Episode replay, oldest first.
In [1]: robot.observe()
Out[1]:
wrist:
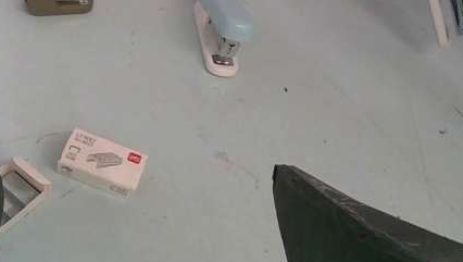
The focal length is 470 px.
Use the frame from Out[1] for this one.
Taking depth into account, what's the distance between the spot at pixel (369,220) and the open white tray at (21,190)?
9.2 in
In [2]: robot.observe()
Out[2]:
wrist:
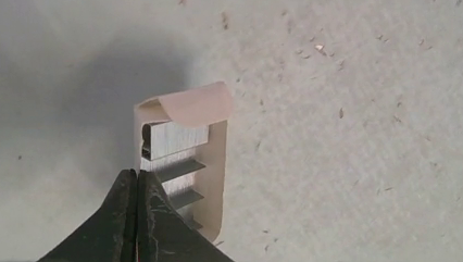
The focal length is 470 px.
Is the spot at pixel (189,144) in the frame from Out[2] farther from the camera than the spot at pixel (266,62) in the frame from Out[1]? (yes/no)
no
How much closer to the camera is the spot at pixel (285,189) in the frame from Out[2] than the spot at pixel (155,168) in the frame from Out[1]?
5.2 in
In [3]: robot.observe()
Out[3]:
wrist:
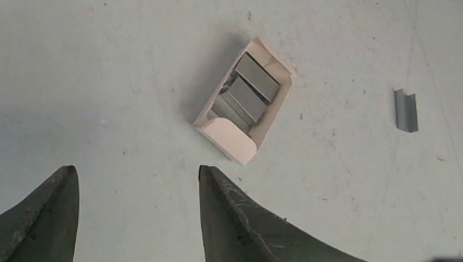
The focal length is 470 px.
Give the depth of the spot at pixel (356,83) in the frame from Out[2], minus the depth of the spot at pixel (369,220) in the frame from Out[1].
3.4 in
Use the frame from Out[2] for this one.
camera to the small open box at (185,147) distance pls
6.5 in
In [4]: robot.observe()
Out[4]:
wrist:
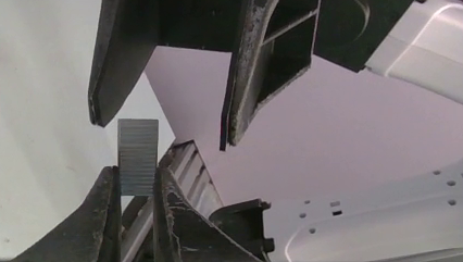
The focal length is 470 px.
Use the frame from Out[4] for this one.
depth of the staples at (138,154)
5.6 in
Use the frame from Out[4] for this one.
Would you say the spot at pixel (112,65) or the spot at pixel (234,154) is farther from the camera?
the spot at pixel (234,154)
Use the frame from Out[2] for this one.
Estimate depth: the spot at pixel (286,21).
6.8 in
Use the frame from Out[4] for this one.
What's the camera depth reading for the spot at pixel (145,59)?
7.6 in
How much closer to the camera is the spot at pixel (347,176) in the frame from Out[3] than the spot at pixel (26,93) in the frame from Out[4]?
5.1 in
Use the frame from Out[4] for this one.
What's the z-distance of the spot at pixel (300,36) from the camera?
7.9 in
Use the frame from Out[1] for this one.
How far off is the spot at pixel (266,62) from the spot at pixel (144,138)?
6.7 in
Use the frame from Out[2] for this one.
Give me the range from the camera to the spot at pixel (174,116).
5.4 in
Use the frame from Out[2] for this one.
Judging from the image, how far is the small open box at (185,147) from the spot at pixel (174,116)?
1.2 in
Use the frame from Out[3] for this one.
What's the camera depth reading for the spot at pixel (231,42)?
10.0 in
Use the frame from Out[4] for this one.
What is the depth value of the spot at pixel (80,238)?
3.3 in
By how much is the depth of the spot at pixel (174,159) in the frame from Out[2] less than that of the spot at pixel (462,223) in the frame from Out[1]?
9.5 in
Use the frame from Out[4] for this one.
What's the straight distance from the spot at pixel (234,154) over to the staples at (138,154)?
25.4 in
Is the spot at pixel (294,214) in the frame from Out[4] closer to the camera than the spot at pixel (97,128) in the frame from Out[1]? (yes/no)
no
